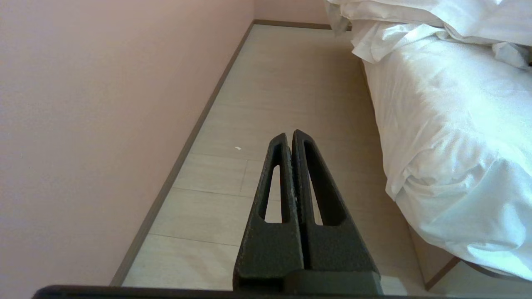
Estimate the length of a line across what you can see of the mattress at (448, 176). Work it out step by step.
True span ~ 47.2 cm
Opposite edges: (448, 42), (448, 251)
Span in the image = 251 - 42 = 209 px
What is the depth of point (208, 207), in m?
0.940
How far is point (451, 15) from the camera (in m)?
0.645
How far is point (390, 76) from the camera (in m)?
0.703
